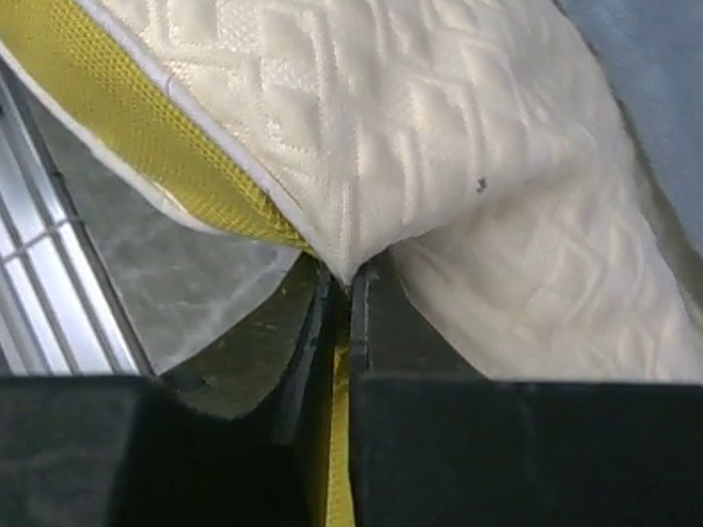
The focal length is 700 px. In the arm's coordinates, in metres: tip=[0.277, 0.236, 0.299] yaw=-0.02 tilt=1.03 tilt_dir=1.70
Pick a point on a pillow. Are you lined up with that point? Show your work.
Pillow: pixel (290, 9)
Going straight down, the gripper lands at: (349, 252)
Error right in the picture: about -0.002 m
Error up in the picture: about 0.043 m
Picture right, in the arm's axes = (cos(yaw), sin(yaw)) = (cos(-0.02), sin(-0.02)) = (1.000, -0.020)
Picture up, in the arm's axes = (-sin(yaw), cos(yaw)) = (0.020, 1.000)
Move = error right * picture right + error up * picture up = -0.002 * (1.000, -0.020) + 0.043 * (0.020, 1.000) = (-0.001, 0.043) m
New position = tip + move = (0.277, 0.236) + (-0.001, 0.043) = (0.276, 0.279) m
Length of the move = sqrt((-0.001)^2 + 0.043^2) = 0.043 m
Lined up (within 0.02 m)? 0.043 >= 0.02, so no
